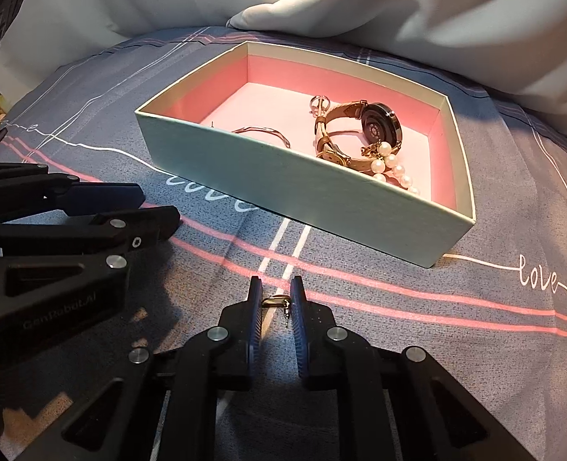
Where along the depth axis is the spot at pixel [420, 97], counting from the camera? 186 millimetres
depth check: the spot at pixel [475, 238] beyond the spot at pixel [404, 193]? Reply YES or NO. YES
Judging by depth only, is the spot at pixel [280, 99] nearer to the viewer than the spot at pixel [268, 370]? Reply YES or NO. NO
